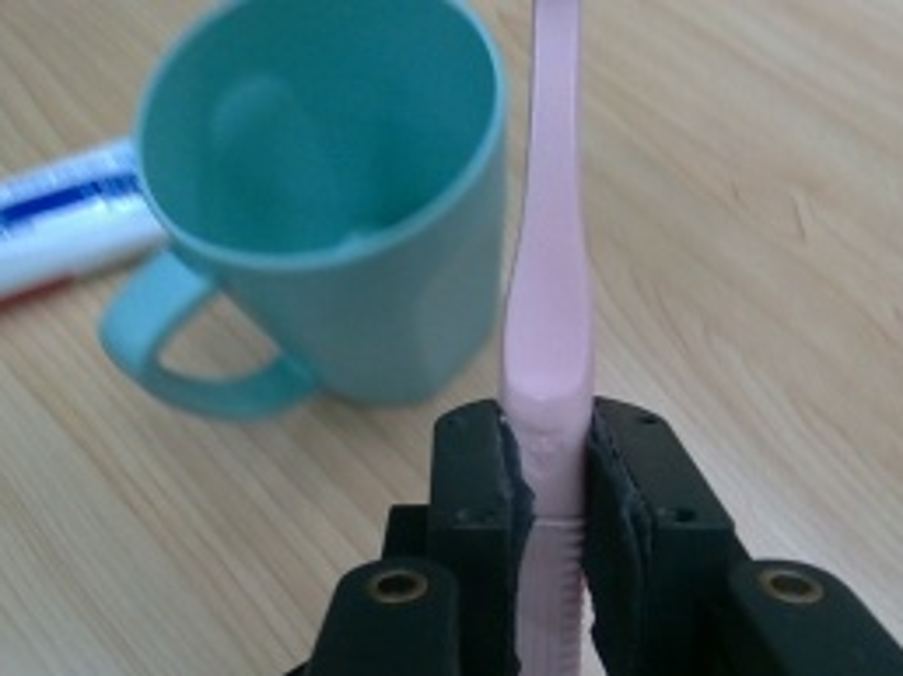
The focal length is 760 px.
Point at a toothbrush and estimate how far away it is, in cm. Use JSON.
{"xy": [547, 306], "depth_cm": 10.0}
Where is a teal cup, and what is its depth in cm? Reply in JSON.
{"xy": [323, 127], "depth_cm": 22.0}
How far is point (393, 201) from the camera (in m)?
0.249
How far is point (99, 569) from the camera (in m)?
0.243
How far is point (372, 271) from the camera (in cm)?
15.8
